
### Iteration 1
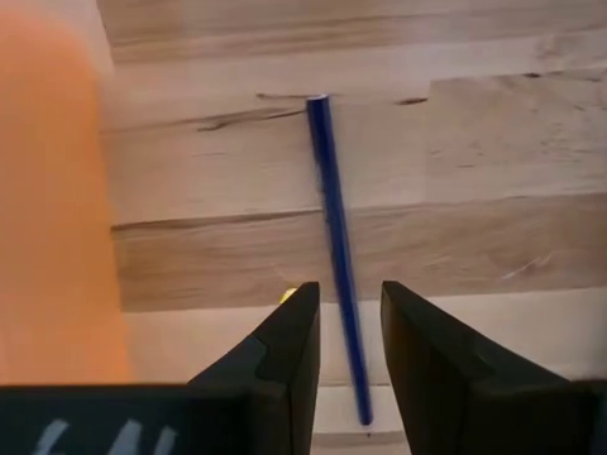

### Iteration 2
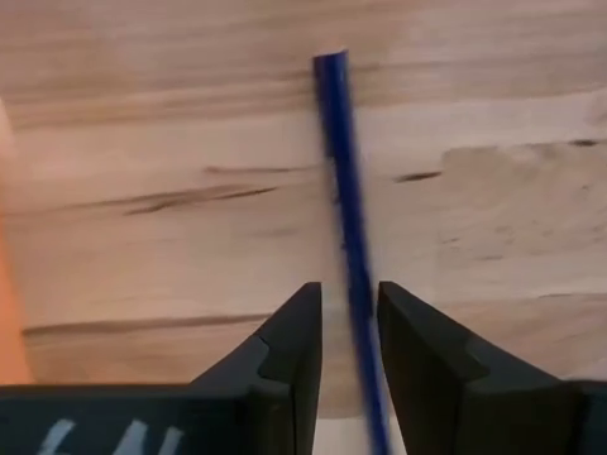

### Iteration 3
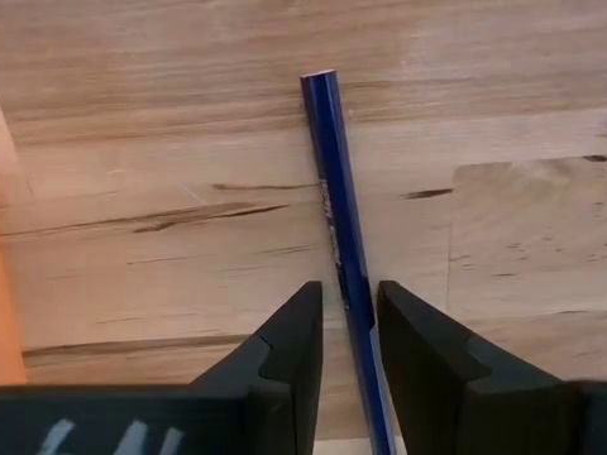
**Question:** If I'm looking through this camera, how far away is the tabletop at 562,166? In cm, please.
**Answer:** roughly 9.4 cm

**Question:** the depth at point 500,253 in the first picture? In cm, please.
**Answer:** roughly 16.1 cm

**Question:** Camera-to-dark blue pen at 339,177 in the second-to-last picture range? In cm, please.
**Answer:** roughly 10.0 cm

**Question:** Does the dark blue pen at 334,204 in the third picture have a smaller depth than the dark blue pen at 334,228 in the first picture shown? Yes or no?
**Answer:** yes

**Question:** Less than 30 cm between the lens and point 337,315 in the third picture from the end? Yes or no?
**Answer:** yes

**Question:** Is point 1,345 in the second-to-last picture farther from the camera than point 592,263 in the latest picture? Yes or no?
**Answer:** yes

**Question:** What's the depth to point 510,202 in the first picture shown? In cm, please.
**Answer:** roughly 15.1 cm

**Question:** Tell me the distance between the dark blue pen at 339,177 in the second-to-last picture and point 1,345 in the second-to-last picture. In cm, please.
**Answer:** roughly 11.4 cm

